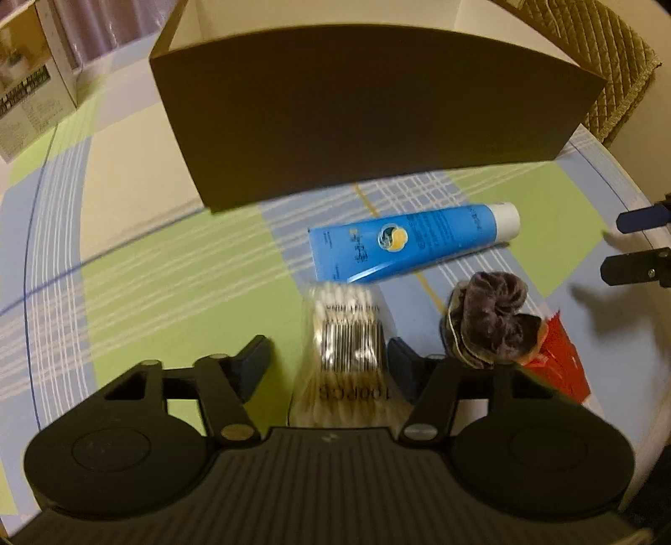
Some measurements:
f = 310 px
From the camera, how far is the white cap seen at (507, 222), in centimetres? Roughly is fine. 18
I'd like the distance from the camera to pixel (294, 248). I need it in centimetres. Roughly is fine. 19
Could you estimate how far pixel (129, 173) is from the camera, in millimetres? 219
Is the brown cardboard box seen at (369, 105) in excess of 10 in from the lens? No.
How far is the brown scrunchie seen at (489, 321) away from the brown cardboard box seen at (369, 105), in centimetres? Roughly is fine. 13
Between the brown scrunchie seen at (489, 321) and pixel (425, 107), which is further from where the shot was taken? pixel (425, 107)
